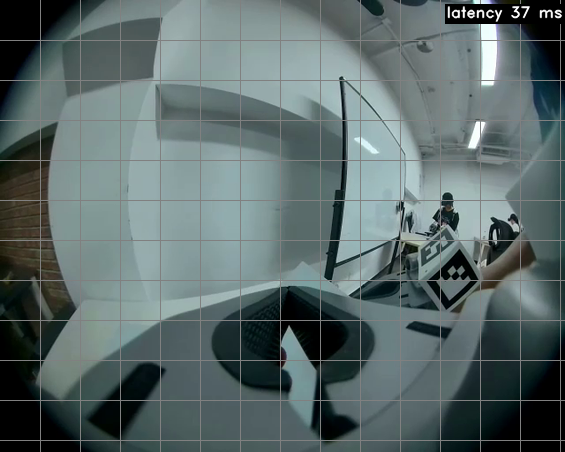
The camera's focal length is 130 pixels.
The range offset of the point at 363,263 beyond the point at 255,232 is 772 mm.
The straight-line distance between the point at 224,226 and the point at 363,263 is 1565 mm.
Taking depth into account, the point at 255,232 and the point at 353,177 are 526 mm apart.
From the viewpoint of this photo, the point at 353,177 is 526 mm away.
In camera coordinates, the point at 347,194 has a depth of 519 mm.
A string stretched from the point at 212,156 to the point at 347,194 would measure 595 mm.
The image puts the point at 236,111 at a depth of 467 mm.
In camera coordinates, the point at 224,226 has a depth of 575 mm.
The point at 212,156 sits 495 mm from the camera.
